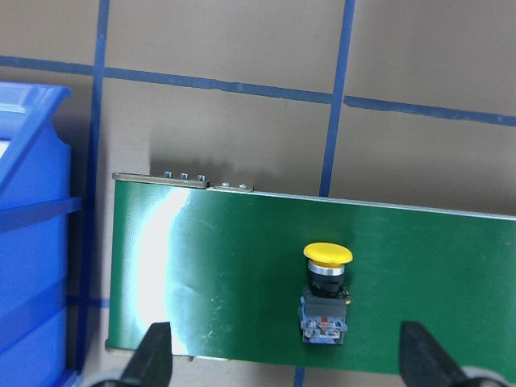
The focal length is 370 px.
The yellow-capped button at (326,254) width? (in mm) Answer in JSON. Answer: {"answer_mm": 21}
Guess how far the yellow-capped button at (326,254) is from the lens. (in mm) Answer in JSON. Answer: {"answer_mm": 311}
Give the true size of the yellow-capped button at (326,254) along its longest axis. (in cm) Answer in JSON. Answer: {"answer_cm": 4.1}
